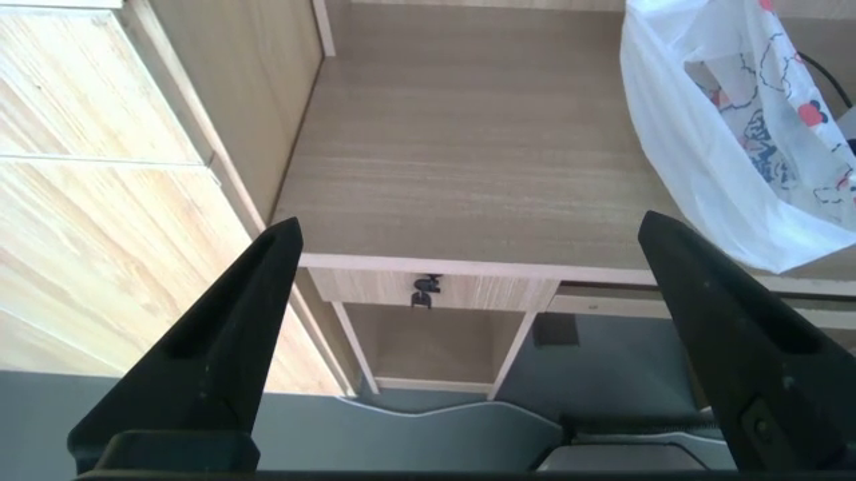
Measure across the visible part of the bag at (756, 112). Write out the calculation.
Physical size: about 18.4 cm
Endpoints: (656, 169), (814, 81)
Apparent size = sqrt((814 - 656)^2 + (169 - 81)^2) = 181 px
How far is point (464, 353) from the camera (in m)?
0.98
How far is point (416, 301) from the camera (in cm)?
50.1
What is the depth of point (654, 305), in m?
0.54
